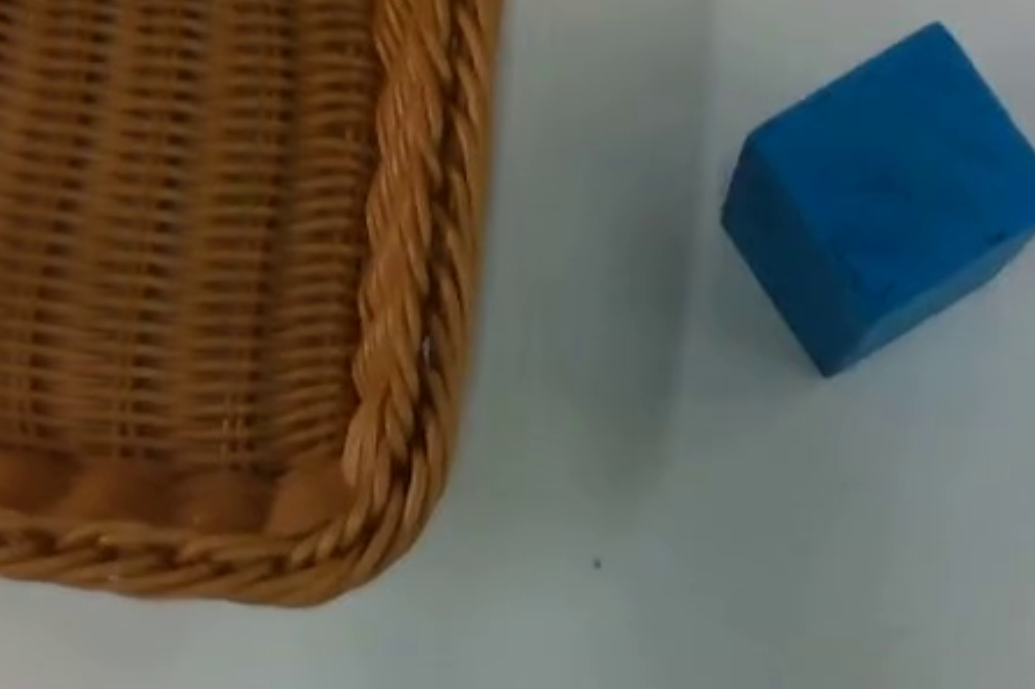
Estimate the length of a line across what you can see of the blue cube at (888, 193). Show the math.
Physical span: about 6.7 cm
Opposite edges: (757, 281), (1008, 113)
Span in pixels = sqrt((1008 - 757)^2 + (281 - 113)^2) = 302 px
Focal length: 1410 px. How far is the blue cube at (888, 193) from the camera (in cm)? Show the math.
Depth = focal length * physical span / span in pixels = 1410 * 6.7 / 302 = 31.3 cm
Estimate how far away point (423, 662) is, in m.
0.339
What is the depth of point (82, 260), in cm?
34.3
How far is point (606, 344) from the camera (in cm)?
34.9
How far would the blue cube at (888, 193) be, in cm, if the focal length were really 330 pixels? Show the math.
Depth = focal length * physical span / span in pixels = 330 * 6.7 / 302 = 7.3 cm
